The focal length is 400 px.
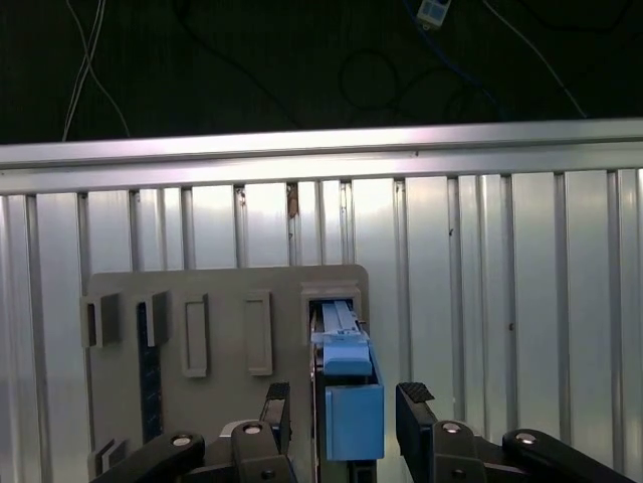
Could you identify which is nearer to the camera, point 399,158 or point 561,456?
point 561,456

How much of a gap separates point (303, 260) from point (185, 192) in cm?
10.4

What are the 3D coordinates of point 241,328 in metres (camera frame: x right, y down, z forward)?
(-0.056, 0.060, 0.291)

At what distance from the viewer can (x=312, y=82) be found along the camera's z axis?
1128mm

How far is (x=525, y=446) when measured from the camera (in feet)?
0.337

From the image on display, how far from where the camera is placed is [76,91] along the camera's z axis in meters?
1.145

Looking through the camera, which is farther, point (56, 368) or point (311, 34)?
point (311, 34)

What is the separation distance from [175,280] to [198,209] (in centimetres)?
5.5

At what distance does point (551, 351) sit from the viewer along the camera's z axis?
11.74 inches

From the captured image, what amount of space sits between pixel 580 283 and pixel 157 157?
0.332 metres

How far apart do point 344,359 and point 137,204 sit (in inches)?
9.18

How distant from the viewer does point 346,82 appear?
1.126m

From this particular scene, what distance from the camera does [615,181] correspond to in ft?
0.972

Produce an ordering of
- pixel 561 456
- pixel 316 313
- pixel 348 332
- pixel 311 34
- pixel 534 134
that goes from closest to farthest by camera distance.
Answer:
pixel 561 456
pixel 348 332
pixel 316 313
pixel 534 134
pixel 311 34

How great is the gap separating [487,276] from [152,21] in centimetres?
123.2

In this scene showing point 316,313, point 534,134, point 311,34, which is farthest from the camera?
point 311,34

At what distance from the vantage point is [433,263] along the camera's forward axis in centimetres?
29.9

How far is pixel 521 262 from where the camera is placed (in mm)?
297

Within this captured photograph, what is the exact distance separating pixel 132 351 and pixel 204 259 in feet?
0.283

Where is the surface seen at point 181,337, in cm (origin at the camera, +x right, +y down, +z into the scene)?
(-9.8, 6.5, 28.4)

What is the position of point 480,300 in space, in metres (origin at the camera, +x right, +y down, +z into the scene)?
(0.122, 0.041, 0.299)

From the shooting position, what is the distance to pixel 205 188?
0.981 feet

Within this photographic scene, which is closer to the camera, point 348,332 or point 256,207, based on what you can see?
point 348,332
